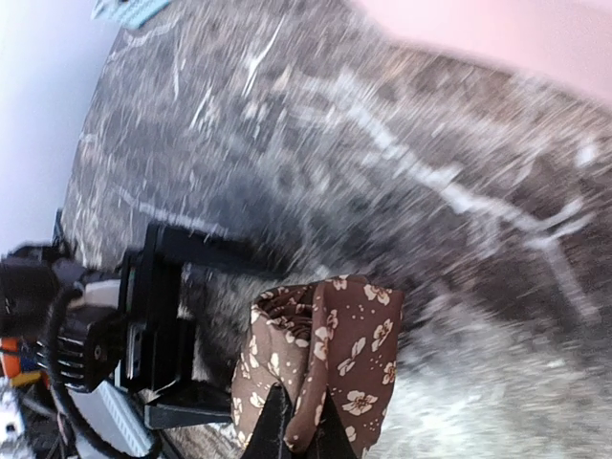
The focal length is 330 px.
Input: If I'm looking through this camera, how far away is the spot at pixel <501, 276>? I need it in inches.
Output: 5.2 inches.
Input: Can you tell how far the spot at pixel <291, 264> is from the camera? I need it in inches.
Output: Somewhere near 8.1 inches.
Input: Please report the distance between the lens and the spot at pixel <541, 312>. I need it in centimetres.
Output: I'd estimate 11.9 centimetres.
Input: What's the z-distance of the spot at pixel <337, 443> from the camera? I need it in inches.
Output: It's roughly 2.4 inches from the lens.
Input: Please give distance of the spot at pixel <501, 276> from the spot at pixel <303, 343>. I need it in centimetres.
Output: 10.7 centimetres
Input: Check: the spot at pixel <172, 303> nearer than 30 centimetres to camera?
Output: Yes.
